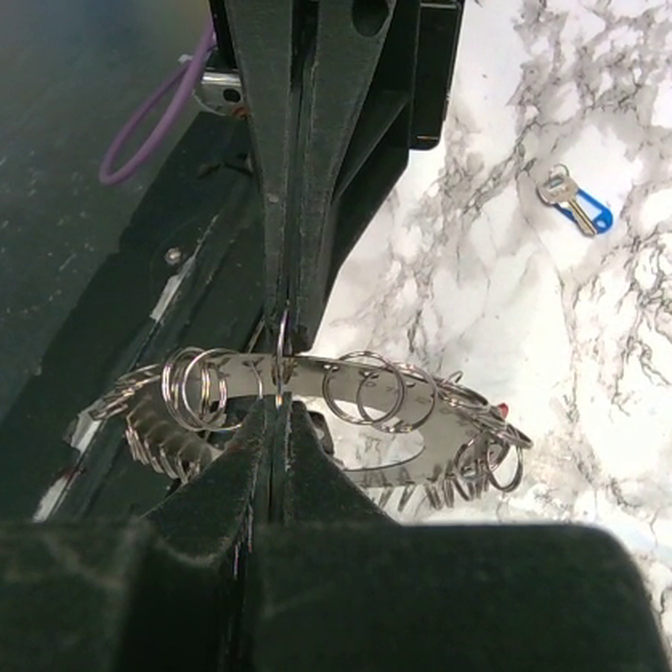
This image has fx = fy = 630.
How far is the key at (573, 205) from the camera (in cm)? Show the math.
Actual size ≈ 4.9 cm
Edge pixels: (547, 178), (595, 227)
Size in the image = √((595 − 547)² + (227 − 178)²) = 69 px
Distance = focal length × actual size ÷ size in the image = 630 × 4.9 ÷ 69 = 44.7 cm
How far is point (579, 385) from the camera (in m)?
0.37
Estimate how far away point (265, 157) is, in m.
0.15
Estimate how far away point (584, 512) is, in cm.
33.6
